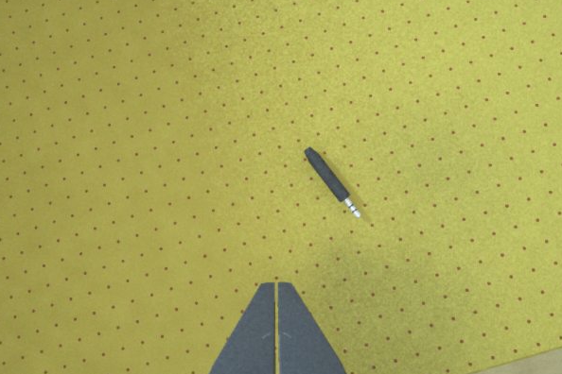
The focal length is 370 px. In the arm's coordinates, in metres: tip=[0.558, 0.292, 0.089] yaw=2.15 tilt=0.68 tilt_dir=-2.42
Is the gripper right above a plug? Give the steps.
Plug: at (330, 178)
Spot straight below the gripper: (294, 271)
Offset right in the image ≈ 0.024 m
Offset up in the image ≈ 0.056 m
Image right, in the arm's axes = (cos(yaw), sin(yaw)) = (cos(2.15), sin(2.15)) = (-0.547, 0.837)
Image up, in the arm's axes = (-sin(yaw), cos(yaw)) = (-0.837, -0.547)
Move = offset right × image right + offset up × image up = 0.024 × (-0.547, 0.837) + 0.056 × (-0.837, -0.547) = (-0.060, -0.011) m
Goal = tip + move = (0.558, 0.292) + (-0.060, -0.011) = (0.498, 0.281) m
Distance to move = √((-0.060)² + (-0.011)²) = 0.061 m
Lined up (within 0.02 m)? 0.061 ≥ 0.02, so no
